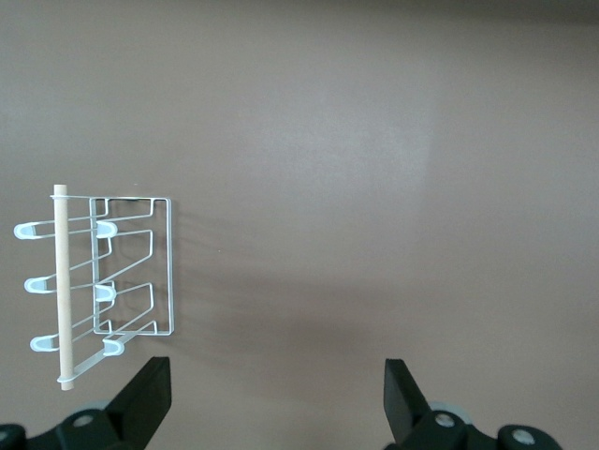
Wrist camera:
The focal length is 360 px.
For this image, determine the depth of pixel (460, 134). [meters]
It's roughly 0.560 meters from the lens.
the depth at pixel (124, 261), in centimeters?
Roughly 60.4 centimeters from the viewpoint.
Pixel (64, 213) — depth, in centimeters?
It's roughly 42.8 centimeters from the lens.
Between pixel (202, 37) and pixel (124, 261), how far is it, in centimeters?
Roughly 38.3 centimeters in a straight line.
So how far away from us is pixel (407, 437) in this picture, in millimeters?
Pixel (407, 437) sits about 97 millimeters away.
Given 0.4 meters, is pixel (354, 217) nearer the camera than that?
no
